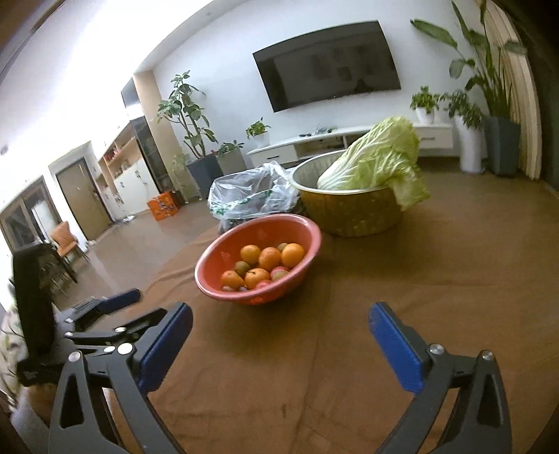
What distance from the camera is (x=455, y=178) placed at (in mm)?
1301

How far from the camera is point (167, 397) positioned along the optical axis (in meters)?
0.19

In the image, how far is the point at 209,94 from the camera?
2.03 meters

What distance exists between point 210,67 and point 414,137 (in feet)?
8.63

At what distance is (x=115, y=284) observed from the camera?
1.79 m

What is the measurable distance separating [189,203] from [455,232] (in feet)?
10.78

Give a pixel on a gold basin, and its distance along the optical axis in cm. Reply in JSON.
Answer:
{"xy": [349, 213], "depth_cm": 32.8}

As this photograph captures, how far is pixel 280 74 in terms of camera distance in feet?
5.49

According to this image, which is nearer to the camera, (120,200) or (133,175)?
(133,175)

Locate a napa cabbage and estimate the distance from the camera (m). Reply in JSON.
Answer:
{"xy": [377, 161], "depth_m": 0.259}

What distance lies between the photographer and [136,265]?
2004 mm

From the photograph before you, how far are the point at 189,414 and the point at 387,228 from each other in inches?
16.05

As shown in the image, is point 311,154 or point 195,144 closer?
point 311,154

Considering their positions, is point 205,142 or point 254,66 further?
point 205,142

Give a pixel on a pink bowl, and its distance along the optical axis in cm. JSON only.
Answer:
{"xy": [217, 257], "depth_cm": 35.7}

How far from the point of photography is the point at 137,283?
5.679 ft

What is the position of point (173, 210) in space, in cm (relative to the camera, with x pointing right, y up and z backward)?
(-159.8, 47.4, -290.9)

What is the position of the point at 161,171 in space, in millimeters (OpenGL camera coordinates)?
(-1871, 1103, -2874)

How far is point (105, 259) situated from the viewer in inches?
98.46

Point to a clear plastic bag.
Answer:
(252,196)

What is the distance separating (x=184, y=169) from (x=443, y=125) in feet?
10.45
